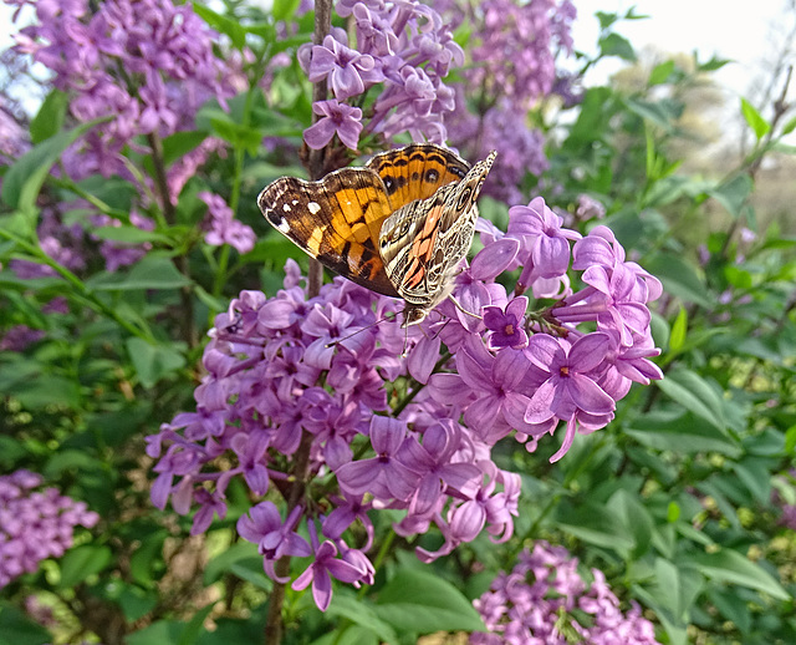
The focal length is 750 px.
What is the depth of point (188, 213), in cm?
30.6
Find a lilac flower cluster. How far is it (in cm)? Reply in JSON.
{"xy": [404, 396], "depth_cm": 17.5}
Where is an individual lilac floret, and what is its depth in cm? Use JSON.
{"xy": [343, 69], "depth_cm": 16.4}
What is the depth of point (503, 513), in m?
0.179
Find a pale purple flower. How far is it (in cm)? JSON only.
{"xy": [327, 572], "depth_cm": 16.8}
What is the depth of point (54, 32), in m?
0.251
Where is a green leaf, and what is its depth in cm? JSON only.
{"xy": [680, 435], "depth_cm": 25.1}
